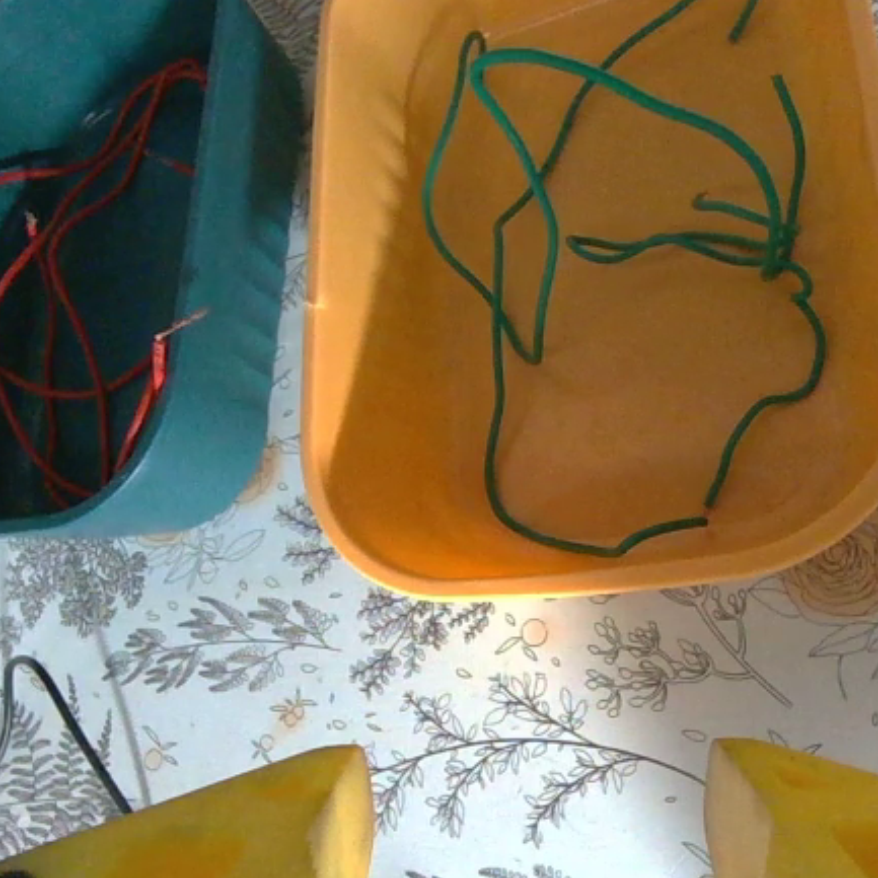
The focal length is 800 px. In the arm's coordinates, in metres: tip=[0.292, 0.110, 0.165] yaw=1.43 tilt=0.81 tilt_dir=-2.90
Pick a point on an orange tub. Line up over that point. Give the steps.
Orange tub: at (666, 343)
Going straight down, the gripper lands at: (727, 743)
Gap right in the picture ≈ -0.008 m
Gap up in the picture ≈ 0.125 m
Picture right, in the arm's axes = (cos(yaw), sin(yaw)) = (cos(1.43), sin(1.43)) = (0.140, 0.990)
Picture up, in the arm's axes = (-sin(yaw), cos(yaw)) = (-0.990, 0.140)
Move = gap right · picture right + gap up · picture up = -0.008 · (0.140, 0.990) + 0.125 · (-0.990, 0.140) = (-0.125, 0.010) m
New position = tip + move = (0.292, 0.110) + (-0.125, 0.010) = (0.167, 0.120) m
Length of the move = √((-0.125)² + 0.010²) = 0.125 m
Already lined up (within 0.02 m)? 0.125 ≥ 0.02, so no
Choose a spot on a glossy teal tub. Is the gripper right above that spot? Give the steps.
Glossy teal tub: at (29, 80)
Going straight down, the gripper lands at: (727, 743)
Gap right in the picture ≈ -0.282 m
Gap up in the picture ≈ 0.293 m
Picture right, in the arm's axes = (cos(yaw), sin(yaw)) = (cos(1.43), sin(1.43)) = (0.140, 0.990)
Picture up, in the arm's axes = (-sin(yaw), cos(yaw)) = (-0.990, 0.140)
Move = gap right · picture right + gap up · picture up = -0.282 · (0.140, 0.990) + 0.293 · (-0.990, 0.140) = (-0.330, -0.238) m
New position = tip + move = (0.292, 0.110) + (-0.330, -0.238) = (-0.038, -0.128) m
Length of the move = √((-0.330)² + (-0.238)²) = 0.407 m
Lined up (within 0.02 m)? 0.407 ≥ 0.02, so no
